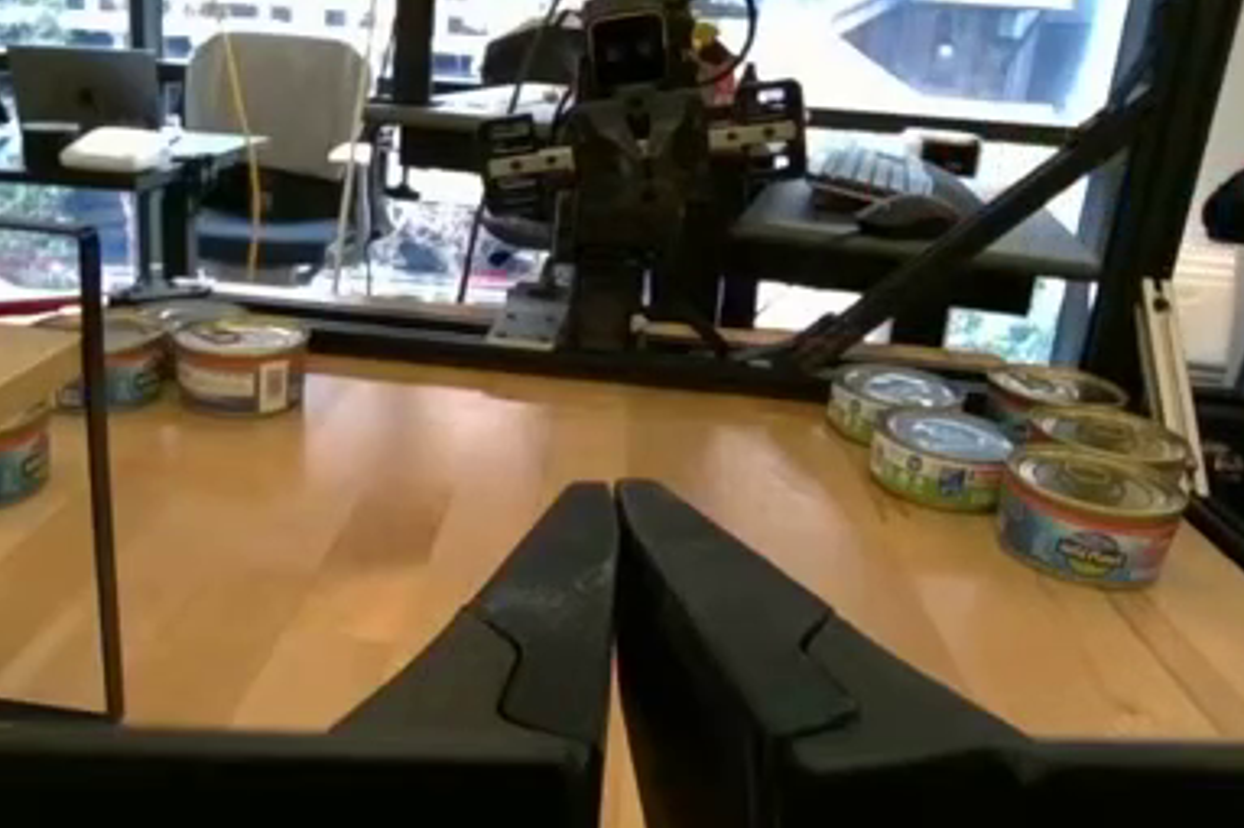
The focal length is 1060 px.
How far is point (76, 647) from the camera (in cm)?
40.6
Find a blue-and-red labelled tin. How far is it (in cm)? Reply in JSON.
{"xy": [235, 352], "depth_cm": 63.5}
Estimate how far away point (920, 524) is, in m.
0.557
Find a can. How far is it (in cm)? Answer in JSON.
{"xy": [1086, 511], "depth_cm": 49.6}
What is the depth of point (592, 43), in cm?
59.4
